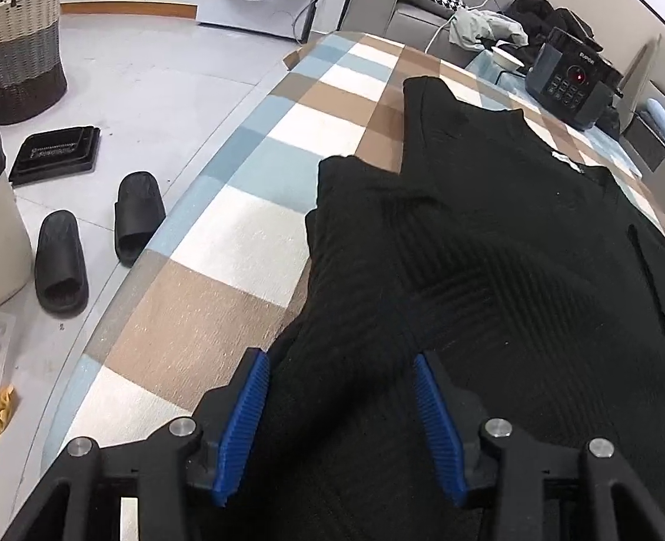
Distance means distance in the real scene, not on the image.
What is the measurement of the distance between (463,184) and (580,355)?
169 mm

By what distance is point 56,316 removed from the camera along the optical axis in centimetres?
63.8

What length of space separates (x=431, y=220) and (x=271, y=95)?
239mm

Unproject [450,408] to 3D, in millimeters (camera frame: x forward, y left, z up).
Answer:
(83, -29, -34)

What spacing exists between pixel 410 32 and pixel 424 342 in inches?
64.40

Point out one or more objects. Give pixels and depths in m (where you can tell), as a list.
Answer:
- black ribbed knit sweater [515,270]: 0.197 m
- woven basket [15,52]
- checked table [232,223]: 0.230 m
- black cooker [574,76]: 0.822 m

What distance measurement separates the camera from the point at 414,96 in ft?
1.185

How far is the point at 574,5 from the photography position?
1.524 metres

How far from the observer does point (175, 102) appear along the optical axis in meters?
1.204

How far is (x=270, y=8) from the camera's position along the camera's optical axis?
5.206 ft

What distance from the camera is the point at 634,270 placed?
316mm

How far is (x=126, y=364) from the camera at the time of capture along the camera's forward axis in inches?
6.17

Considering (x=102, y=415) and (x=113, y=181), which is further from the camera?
(x=113, y=181)

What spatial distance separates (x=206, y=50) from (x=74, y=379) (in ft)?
6.166

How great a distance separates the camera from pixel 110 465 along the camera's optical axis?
0.202ft

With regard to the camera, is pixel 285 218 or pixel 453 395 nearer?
pixel 453 395

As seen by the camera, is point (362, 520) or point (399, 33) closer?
point (362, 520)

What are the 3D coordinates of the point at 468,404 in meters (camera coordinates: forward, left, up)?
(0.084, -0.035, -0.034)
